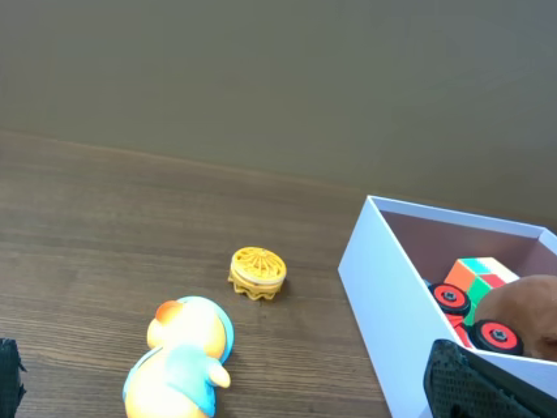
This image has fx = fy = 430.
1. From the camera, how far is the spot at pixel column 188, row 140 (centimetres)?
About 60.2 centimetres from the camera.
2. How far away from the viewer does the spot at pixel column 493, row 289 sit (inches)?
The camera is 15.9 inches from the spot at pixel column 493, row 289.
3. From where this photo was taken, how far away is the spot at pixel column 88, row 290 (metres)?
Close to 0.333 metres.
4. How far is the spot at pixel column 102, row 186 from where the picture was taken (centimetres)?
Somewhere near 48.3 centimetres.
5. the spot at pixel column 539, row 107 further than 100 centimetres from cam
nope
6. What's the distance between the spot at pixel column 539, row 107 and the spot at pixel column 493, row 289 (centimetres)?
Close to 37.6 centimetres.
